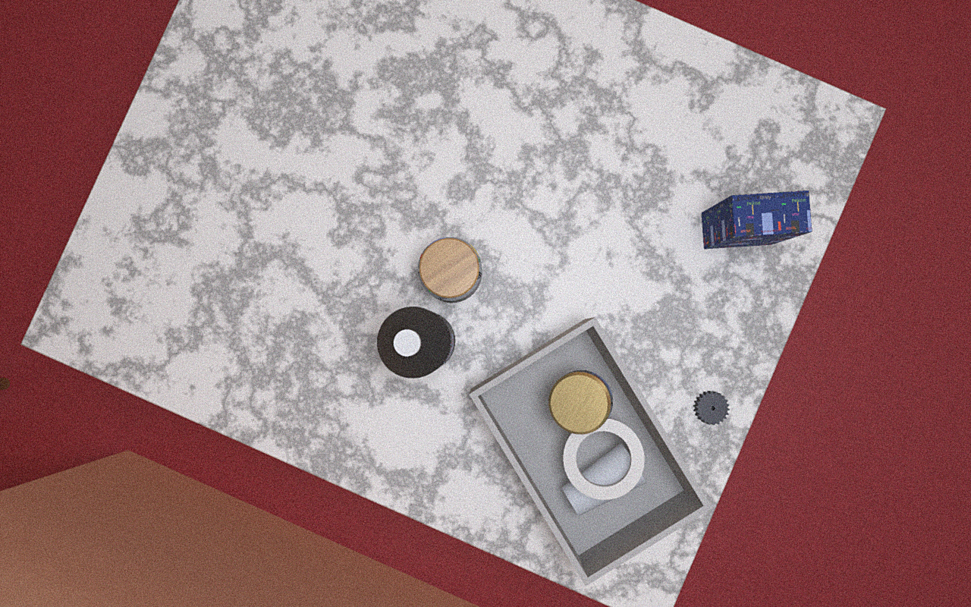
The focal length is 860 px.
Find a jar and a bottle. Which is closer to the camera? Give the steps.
Jar: pixel (450, 269), depth ≈ 118.7 cm
Bottle: pixel (415, 341), depth ≈ 97.6 cm
Comparison: 97.6 < 118.7
Closer: bottle
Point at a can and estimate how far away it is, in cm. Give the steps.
Location: (580, 402)
Endpoints: (558, 424), (603, 379)
Apparent size = √((603 − 558)² + (424 − 379)²) = 64 px
Real size ≈ 8.7 cm
Distance = focal length × real size ÷ apparent size = 860 × 8.7 ÷ 64 = 116.9 cm
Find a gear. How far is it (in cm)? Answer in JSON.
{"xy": [715, 410], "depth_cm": 126.3}
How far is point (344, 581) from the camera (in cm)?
173.6
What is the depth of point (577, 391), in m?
1.16
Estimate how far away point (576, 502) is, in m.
1.22
